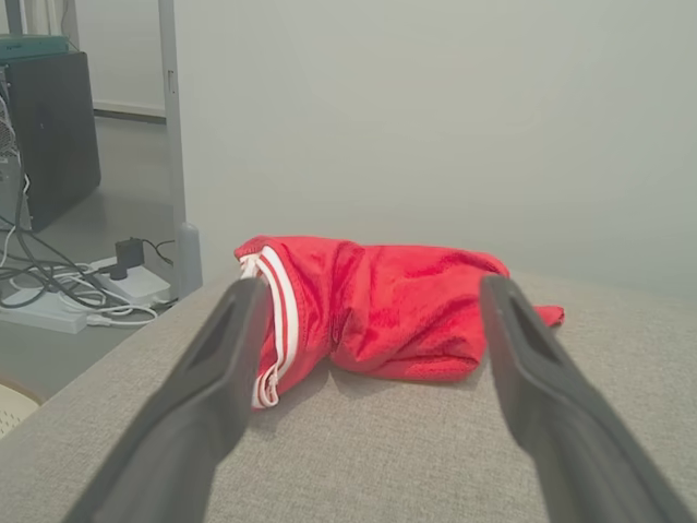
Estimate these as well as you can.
Input: Am I right that the spot at (476, 51) is closer to the camera than the spot at (245, 305), or not?
A) No
B) Yes
Output: A) No
Input: Am I right that the spot at (541, 183) is closer to the camera than the spot at (400, 418), or not?
A) Yes
B) No
Output: B) No
Input: Am I right that the spot at (196, 414) is closer to the camera than the spot at (622, 214), or not?
A) No
B) Yes
Output: B) Yes
Input: I want to know how far the spot at (166, 408) is from the camera.
A) 7.9cm
B) 16.6cm
C) 34.8cm
Output: A) 7.9cm
Input: how far apart the spot at (245, 305) and the spot at (622, 214)
A) 137.2cm
B) 78.9cm
Output: B) 78.9cm
Input: Can you measure the spot at (476, 51) to the spot at (541, 183)?
A) 8.3cm
B) 13.4cm
C) 21.6cm
Output: C) 21.6cm
